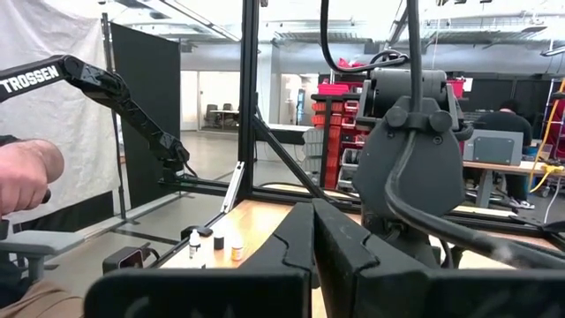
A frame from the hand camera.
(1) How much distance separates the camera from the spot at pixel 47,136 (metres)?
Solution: The camera is 1.85 m from the spot at pixel 47,136.
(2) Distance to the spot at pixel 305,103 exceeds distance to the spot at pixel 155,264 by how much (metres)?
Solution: Around 4.26 m deeper.
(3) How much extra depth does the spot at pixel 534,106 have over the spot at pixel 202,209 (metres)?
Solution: 0.68 m more distance.
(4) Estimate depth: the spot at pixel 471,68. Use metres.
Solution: That's 4.13 m.
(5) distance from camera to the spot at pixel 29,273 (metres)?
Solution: 0.70 m from the camera.
